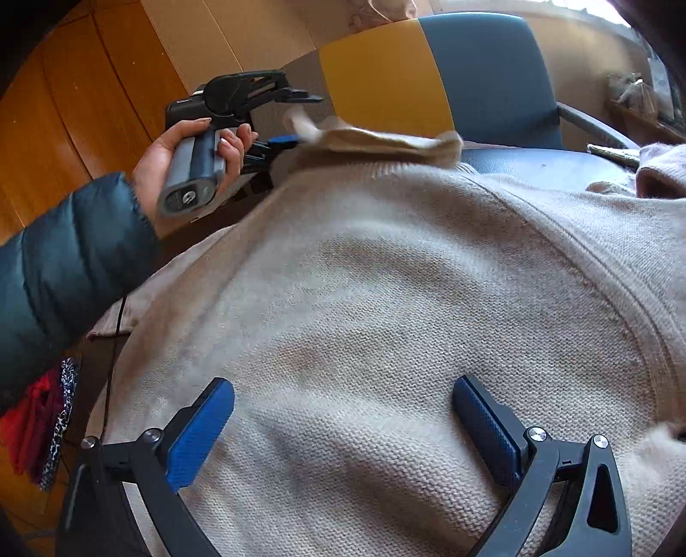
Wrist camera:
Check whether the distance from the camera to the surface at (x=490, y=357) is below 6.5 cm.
no
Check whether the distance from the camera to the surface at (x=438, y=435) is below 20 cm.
yes
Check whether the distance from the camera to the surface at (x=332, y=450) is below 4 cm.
no
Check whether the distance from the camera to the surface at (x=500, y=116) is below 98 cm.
yes
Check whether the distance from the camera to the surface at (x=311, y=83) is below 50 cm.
no
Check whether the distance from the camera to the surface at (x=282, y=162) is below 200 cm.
yes
